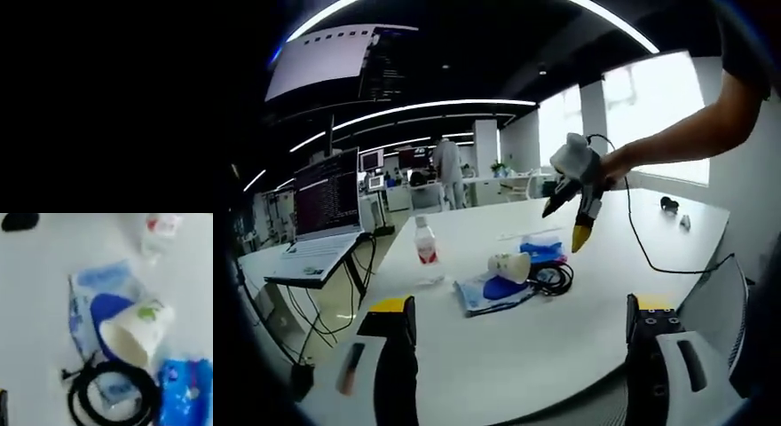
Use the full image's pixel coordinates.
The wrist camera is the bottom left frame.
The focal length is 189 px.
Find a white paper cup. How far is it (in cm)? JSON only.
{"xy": [137, 330], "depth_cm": 19.6}
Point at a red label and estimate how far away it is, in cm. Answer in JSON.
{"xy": [153, 224], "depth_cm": 29.1}
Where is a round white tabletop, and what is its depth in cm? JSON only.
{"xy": [11, 325], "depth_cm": 26.0}
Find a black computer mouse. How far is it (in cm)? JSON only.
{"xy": [19, 221], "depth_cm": 36.2}
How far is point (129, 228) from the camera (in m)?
0.41
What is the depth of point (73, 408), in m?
0.21
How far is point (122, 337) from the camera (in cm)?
22.2
